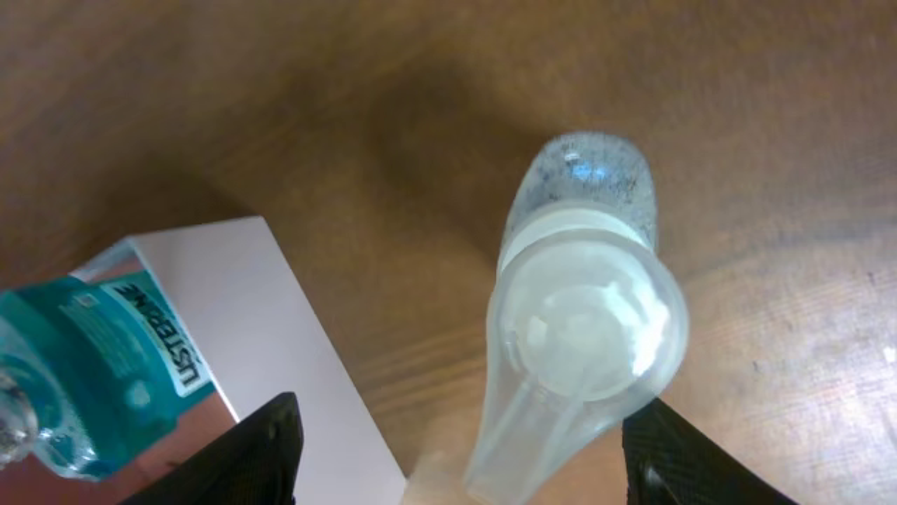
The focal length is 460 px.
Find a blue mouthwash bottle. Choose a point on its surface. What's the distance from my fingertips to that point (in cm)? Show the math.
Where the fingertips would meet: at (443, 418), depth ≈ 9.5 cm
Blue mouthwash bottle: at (104, 372), depth ≈ 16.4 cm
Ahead = object depth − fingertip depth = 16.4 − 9.5 = 6.9 cm
Right of the fingertips ≈ -12.4 cm
Down from the fingertips ≈ 0.9 cm
Straight-line distance = √(ahead² + right² + down²) = √(6.9² + (-12.4)² + 0.9²) = 14.2 cm
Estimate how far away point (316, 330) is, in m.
0.273
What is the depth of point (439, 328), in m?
0.264
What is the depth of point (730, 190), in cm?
21.9
